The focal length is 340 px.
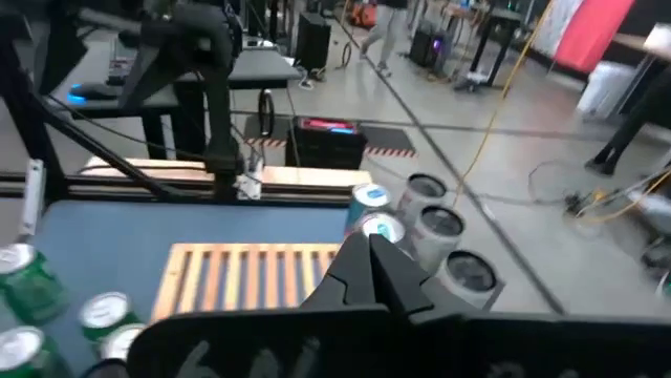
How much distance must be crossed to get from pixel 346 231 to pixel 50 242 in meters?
0.603

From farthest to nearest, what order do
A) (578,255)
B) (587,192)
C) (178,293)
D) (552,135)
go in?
1. (552,135)
2. (587,192)
3. (578,255)
4. (178,293)

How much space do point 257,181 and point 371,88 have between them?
340.1 centimetres

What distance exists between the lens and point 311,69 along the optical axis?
383.9 cm

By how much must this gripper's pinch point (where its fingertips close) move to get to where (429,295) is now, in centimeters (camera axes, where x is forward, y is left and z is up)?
(-4.4, -0.7, -0.2)

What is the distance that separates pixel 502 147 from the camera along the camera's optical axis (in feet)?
10.886

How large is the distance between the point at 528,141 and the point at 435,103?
43.04 inches

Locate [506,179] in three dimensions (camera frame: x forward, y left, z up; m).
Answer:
(2.844, -1.417, 0.098)

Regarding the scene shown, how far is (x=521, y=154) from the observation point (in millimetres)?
3260

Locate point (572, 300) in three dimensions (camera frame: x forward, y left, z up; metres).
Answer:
(1.883, -1.316, -0.619)

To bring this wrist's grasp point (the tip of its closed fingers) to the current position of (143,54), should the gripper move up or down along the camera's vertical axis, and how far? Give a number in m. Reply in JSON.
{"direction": "up", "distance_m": 0.139}

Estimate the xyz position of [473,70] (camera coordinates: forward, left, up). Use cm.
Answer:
(452.4, -180.4, 160.9)

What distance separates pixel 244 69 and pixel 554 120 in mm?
4325

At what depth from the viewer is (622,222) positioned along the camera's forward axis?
8.557ft

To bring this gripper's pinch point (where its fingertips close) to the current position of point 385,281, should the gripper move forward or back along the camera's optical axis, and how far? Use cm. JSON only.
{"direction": "back", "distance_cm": 3.1}

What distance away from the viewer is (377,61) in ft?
15.771

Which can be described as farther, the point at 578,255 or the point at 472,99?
the point at 472,99

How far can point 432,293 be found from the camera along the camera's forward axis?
2.62 inches

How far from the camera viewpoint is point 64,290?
22.52 inches

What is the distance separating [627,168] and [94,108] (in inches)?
172.79

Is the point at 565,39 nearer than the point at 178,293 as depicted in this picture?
No

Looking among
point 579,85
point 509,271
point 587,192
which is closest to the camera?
point 509,271

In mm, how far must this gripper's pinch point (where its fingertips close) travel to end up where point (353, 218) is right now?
359

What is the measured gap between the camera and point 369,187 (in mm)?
473

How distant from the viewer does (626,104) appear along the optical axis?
415.2 centimetres

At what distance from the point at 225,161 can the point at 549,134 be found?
406.2cm

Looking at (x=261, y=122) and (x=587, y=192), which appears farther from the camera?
(x=587, y=192)
